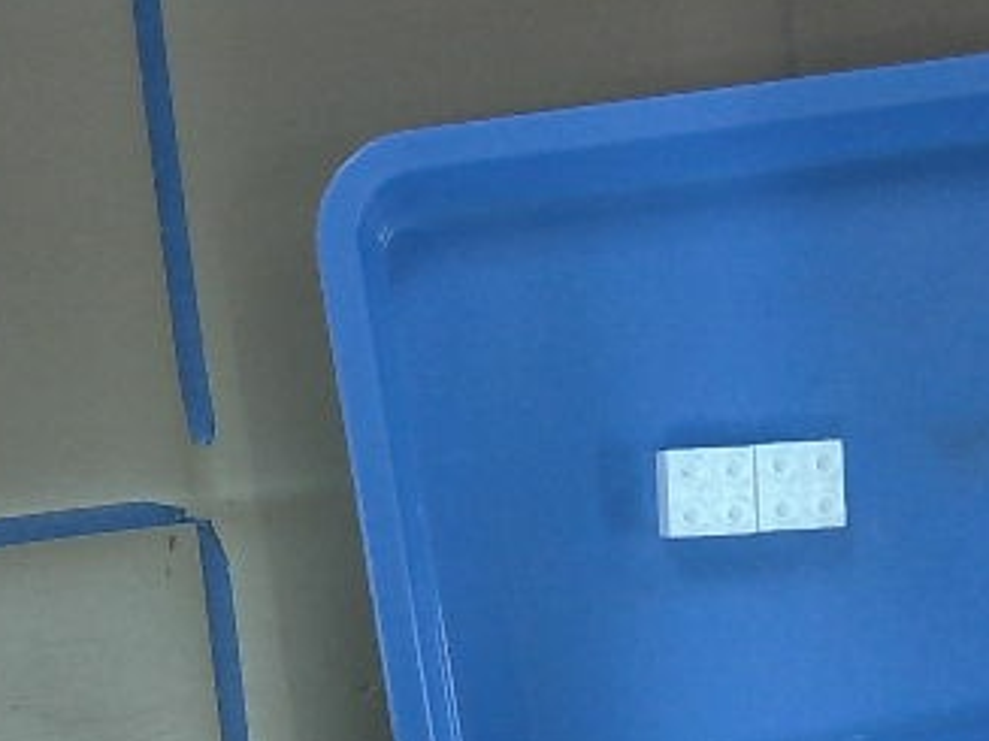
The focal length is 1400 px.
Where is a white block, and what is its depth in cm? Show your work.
Pixel: (706, 488)
Edges: (657, 492), (754, 492)
Span in the image = 754 - 657 = 97 px
Real span ≈ 3.6 cm
Distance = focal length * real span / span in the image = 1400 * 3.6 / 97 = 52.0 cm
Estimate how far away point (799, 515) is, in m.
0.51
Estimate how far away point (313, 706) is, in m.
0.52
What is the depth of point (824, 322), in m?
0.53
